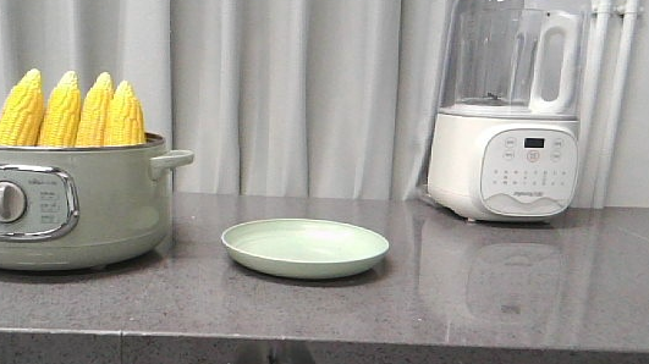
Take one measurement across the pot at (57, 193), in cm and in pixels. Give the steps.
Physical size: about 12.2 cm
Edges: (55, 269), (59, 148)
Size in the image = sqrt((59 - 55)^2 + (269 - 148)^2) = 121 px
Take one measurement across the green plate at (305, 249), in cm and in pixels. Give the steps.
Physical size: about 18.7 cm
Edges: (226, 249), (388, 249)
Size in the image = 388 - 226 = 162 px
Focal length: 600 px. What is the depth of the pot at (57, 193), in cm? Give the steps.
Depth = focal length * physical size / size in the image = 600 * 12.2 / 121 = 60.5 cm
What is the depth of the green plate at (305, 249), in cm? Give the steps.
Depth = focal length * physical size / size in the image = 600 * 18.7 / 162 = 69.3 cm
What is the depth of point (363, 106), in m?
1.091
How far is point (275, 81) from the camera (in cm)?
108.3
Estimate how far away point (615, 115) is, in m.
1.082
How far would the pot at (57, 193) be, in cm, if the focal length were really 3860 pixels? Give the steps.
Depth = focal length * physical size / size in the image = 3860 * 12.2 / 121 = 389.2 cm
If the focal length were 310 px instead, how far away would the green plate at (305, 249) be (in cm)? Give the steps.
Depth = focal length * physical size / size in the image = 310 * 18.7 / 162 = 35.8 cm
